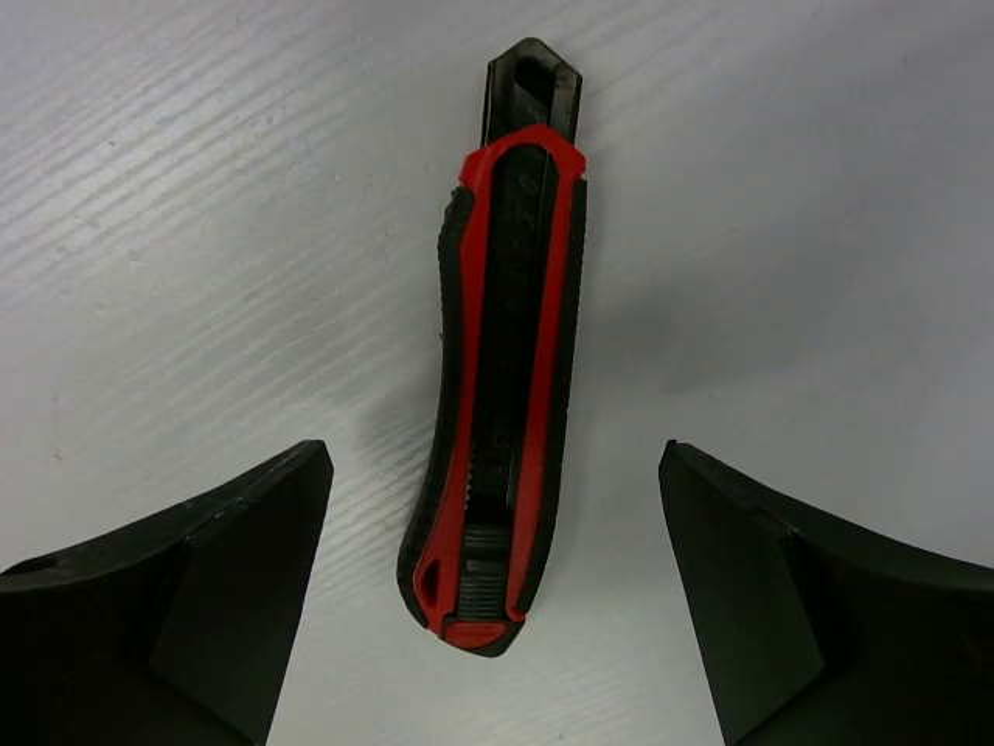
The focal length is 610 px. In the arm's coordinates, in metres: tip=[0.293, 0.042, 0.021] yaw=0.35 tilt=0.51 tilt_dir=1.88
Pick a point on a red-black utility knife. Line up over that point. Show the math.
Red-black utility knife: at (474, 550)
Where the gripper would land: (491, 446)
Gap right in the image ≈ -0.005 m
Gap up in the image ≈ -0.028 m
Image right, in the arm's axes = (cos(yaw), sin(yaw)) = (cos(0.35), sin(0.35)) = (0.939, 0.343)
Image up, in the arm's axes = (-sin(yaw), cos(yaw)) = (-0.343, 0.939)
Move = gap right * image right + gap up * image up = -0.005 * (0.939, 0.343) + (-0.028) * (-0.343, 0.939) = (0.005, -0.028) m
New position = tip + move = (0.293, 0.042) + (0.005, -0.028) = (0.298, 0.014) m
Distance to move = sqrt(0.005^2 + (-0.028)^2) = 0.028 m
Lined up before the move (within 0.02 m)? 0.028 >= 0.02, so no
